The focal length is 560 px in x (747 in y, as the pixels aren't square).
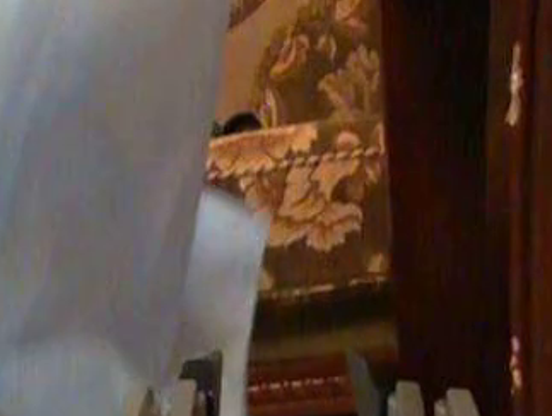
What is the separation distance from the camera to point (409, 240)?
24.78 inches

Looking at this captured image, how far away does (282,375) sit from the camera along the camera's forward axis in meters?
1.035

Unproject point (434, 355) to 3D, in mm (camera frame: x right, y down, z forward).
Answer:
(172, 120, 616)

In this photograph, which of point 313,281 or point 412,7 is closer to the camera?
point 412,7

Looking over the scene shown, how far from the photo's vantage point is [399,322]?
640 mm

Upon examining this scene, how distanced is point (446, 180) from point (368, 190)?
0.332m

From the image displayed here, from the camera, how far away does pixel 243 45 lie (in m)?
1.800

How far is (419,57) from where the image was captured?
0.601 metres

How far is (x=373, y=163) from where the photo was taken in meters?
0.932

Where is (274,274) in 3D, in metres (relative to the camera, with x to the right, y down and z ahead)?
(-0.005, 0.082, 0.916)

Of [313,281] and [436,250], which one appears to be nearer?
[436,250]

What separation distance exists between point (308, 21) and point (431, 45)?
1008mm

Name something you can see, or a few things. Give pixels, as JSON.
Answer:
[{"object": "blurred bag", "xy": [40, 153]}]

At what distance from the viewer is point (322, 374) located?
103.5 cm

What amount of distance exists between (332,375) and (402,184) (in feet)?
1.564

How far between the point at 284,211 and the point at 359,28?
0.746 metres

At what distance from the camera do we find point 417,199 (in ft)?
2.029
